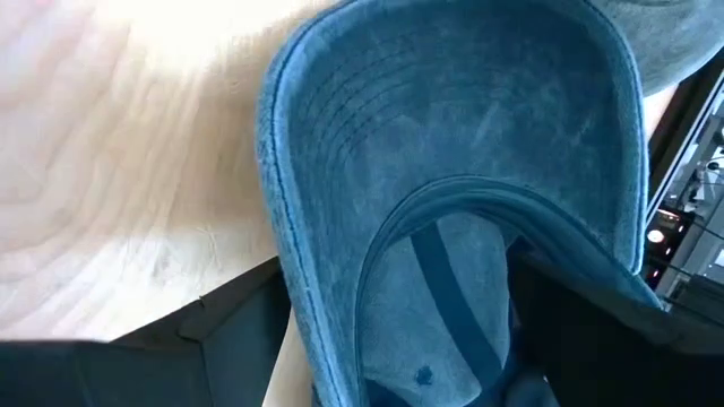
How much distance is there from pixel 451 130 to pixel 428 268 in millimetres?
66

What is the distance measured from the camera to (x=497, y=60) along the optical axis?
13.2cm

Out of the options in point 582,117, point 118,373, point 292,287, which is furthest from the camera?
point 582,117

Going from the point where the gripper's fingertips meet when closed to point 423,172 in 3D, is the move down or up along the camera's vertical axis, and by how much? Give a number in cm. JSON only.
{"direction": "up", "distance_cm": 3.2}

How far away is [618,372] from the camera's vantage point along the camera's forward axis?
6.5 cm

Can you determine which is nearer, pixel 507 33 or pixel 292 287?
pixel 292 287

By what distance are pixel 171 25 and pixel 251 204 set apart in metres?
0.058

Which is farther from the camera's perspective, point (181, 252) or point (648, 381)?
point (181, 252)

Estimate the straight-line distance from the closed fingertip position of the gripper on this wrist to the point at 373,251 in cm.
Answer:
3.8

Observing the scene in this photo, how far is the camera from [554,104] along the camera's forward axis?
0.139m

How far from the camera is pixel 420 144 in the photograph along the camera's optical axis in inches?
5.57

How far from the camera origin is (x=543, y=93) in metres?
0.138

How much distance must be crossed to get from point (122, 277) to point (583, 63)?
0.170 m

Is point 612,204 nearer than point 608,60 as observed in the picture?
No

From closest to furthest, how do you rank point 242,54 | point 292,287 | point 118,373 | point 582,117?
point 118,373 → point 292,287 → point 242,54 → point 582,117

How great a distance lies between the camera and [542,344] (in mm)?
88

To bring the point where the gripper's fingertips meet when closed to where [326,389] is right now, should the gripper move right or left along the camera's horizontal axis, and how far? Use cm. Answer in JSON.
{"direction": "left", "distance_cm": 2.0}

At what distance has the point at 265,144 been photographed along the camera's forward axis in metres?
0.081

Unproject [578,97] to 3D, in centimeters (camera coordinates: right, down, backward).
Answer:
(8.0, -4.0, -13.5)

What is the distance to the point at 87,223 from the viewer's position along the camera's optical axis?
102mm

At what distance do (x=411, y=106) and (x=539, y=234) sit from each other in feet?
0.285

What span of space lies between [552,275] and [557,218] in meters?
0.084

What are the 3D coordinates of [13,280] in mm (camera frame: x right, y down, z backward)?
(-94, 20, -98)

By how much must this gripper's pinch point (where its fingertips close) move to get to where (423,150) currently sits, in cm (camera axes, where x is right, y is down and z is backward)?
(1.3, -4.0, -3.4)

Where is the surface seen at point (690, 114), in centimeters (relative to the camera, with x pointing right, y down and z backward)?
(23.4, -6.5, -26.0)

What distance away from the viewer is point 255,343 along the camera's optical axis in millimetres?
79

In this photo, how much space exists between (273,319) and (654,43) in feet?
0.643
